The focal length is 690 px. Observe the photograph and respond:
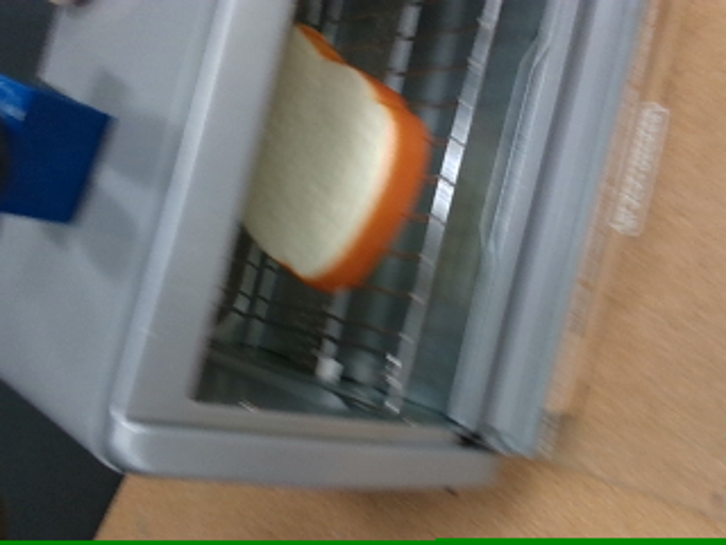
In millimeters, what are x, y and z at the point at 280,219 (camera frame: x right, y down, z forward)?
(-48, -26, 349)

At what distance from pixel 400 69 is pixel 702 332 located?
22.6 centimetres

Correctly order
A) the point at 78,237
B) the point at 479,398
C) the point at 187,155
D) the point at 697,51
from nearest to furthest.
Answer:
the point at 187,155
the point at 78,237
the point at 479,398
the point at 697,51

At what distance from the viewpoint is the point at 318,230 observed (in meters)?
0.325

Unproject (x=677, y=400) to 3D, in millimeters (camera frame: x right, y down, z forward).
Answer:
(149, 64, 345)

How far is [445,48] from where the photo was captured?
0.411 meters

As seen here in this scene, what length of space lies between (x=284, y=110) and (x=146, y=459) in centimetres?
19.7

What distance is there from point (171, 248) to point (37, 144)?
7.5cm

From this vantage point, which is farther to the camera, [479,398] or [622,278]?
[622,278]

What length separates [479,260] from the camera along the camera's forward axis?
34.8 cm

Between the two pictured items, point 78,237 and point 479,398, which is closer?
point 78,237

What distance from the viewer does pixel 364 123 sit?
1.042 feet

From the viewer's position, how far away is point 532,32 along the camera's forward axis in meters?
0.346

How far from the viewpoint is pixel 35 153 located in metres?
0.268

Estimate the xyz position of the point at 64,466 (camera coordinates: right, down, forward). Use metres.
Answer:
(-0.322, 0.203, 0.725)

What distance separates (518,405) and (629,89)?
0.518ft

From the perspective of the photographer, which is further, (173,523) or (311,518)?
(173,523)

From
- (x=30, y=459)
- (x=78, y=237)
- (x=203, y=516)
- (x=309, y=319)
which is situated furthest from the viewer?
(x=30, y=459)

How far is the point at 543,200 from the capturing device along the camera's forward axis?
0.338 metres

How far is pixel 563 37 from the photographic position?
336 mm

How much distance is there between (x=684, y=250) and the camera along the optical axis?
0.358 meters

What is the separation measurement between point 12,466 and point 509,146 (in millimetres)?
617

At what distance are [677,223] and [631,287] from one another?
0.040 m
